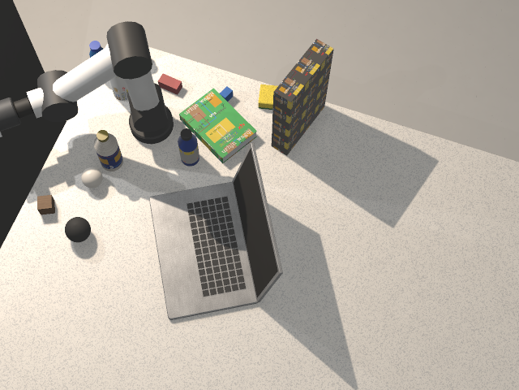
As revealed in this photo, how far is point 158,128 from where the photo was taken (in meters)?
2.163

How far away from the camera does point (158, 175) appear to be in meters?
2.177

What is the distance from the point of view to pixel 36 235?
210.3 cm

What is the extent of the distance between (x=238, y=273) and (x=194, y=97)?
1.797 feet

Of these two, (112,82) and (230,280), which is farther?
(112,82)

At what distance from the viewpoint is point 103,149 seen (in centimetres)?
207.5

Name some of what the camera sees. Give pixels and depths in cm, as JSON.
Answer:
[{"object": "ball", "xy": [92, 177], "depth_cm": 211.3}, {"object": "block", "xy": [169, 84], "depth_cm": 225.9}]

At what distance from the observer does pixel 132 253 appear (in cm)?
208.4

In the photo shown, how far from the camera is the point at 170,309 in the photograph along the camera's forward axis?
2.011 m

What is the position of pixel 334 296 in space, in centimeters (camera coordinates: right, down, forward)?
(19.3, 26.2, 204.0)

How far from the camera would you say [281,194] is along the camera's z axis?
2155 millimetres

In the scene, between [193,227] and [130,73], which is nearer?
[130,73]

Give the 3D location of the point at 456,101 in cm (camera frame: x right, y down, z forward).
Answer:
(79.7, -37.8, 320.3)

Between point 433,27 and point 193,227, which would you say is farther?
point 433,27

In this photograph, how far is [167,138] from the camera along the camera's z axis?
2.223m

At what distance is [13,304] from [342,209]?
0.893 m

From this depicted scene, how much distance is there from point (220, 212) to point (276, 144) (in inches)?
9.77

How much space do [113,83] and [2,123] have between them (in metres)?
0.327
